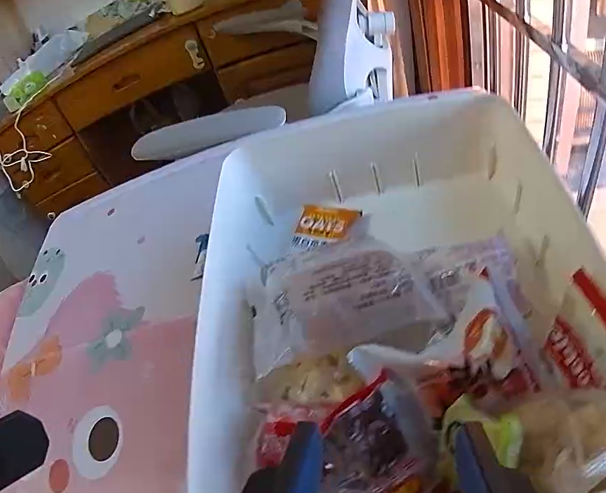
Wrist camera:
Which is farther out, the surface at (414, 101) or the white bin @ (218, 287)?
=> surface at (414, 101)
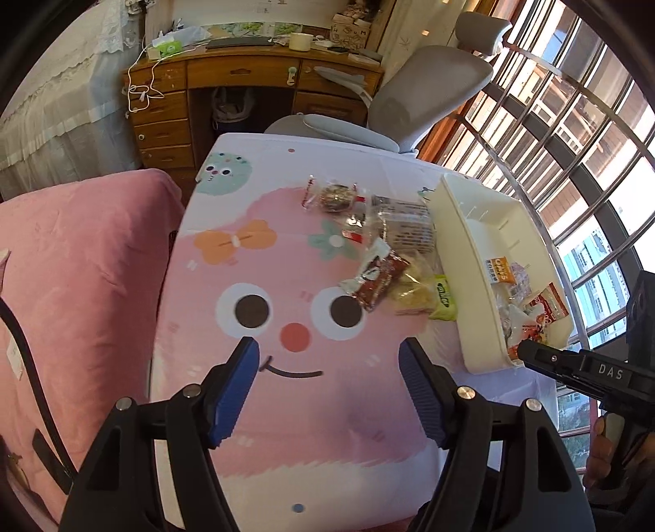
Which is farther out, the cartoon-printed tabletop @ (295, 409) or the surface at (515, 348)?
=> surface at (515, 348)
